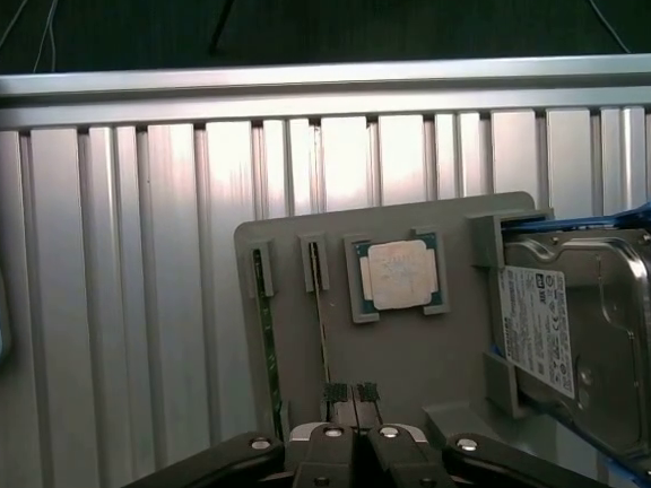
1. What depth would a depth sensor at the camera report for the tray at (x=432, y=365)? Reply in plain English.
The tray at (x=432, y=365) sits 0.304 m from the camera.
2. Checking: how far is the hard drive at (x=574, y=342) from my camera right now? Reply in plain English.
The range from the camera to the hard drive at (x=574, y=342) is 0.206 m.
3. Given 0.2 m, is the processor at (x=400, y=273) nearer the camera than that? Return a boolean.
false
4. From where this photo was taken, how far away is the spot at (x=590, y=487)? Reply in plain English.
From the lens, the spot at (x=590, y=487) is about 0.084 m away.
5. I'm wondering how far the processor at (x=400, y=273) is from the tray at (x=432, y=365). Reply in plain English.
The Euclidean distance from the tray at (x=432, y=365) to the processor at (x=400, y=273) measures 0.070 m.
